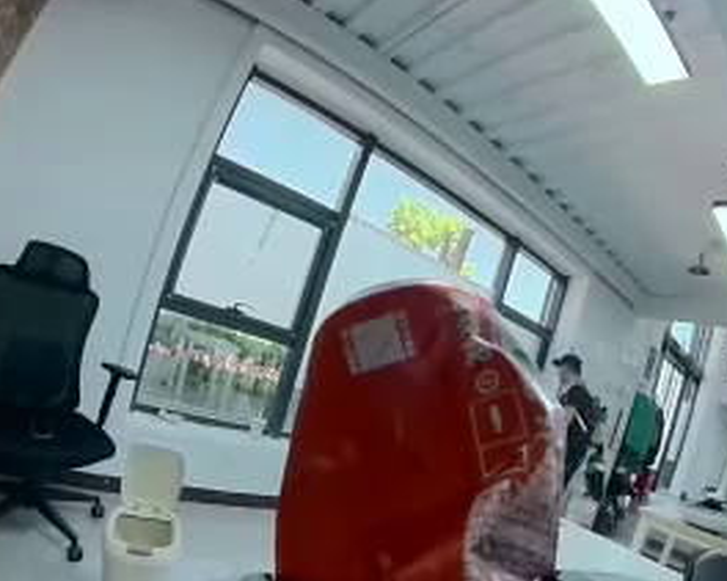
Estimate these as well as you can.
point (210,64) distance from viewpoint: 2.18 m
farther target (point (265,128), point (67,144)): Point (265,128)
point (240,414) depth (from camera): 2.60 m
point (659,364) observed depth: 4.65 m
